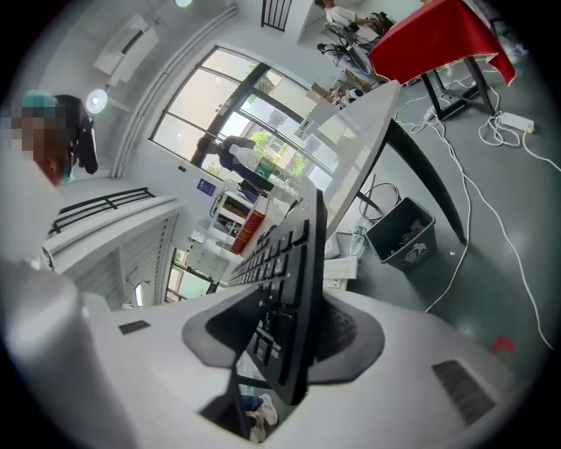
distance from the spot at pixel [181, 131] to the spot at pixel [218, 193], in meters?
2.069 m.
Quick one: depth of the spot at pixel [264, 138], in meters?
3.116 m.
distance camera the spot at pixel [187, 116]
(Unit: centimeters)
252.8 cm.
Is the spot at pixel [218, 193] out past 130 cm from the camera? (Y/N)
Y.
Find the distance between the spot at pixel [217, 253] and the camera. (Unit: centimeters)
213.3 cm.
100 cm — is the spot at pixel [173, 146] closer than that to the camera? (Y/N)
N.
